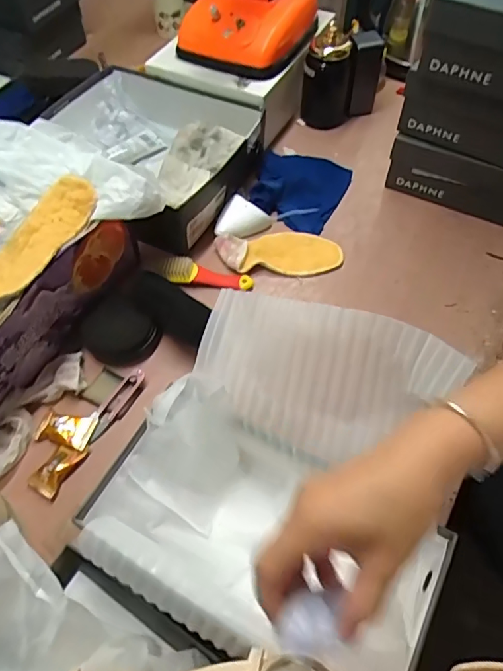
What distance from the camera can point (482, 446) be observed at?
310 millimetres

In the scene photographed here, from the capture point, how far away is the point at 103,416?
0.59 metres

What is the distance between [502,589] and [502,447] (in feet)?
1.11

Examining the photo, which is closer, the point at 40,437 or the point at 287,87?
the point at 40,437

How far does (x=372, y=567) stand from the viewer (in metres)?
0.30

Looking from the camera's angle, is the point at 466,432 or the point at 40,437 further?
the point at 40,437

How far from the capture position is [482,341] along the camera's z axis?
25.32 inches

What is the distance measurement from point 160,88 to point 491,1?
0.50m

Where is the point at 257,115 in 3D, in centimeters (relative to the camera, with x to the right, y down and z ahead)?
(0.9, -34.0, 75.4)

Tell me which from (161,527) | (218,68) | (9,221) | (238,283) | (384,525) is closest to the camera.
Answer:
(384,525)

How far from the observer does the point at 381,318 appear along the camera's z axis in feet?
1.48

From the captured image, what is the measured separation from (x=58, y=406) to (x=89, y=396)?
0.123 ft

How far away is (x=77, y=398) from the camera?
1.977ft

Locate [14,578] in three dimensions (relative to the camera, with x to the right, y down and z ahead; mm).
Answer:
(-203, 207, 437)

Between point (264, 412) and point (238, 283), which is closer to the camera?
point (264, 412)

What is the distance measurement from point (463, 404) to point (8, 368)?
1.530ft

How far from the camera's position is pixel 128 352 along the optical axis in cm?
62.9

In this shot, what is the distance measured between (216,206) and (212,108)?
211 mm

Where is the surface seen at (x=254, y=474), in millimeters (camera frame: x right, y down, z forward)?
(3, 147, 544)

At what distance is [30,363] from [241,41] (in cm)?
56.4

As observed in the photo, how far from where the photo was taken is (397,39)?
90.3cm

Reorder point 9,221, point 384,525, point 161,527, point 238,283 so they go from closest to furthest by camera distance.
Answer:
point 384,525, point 161,527, point 9,221, point 238,283

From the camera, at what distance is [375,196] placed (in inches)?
30.36
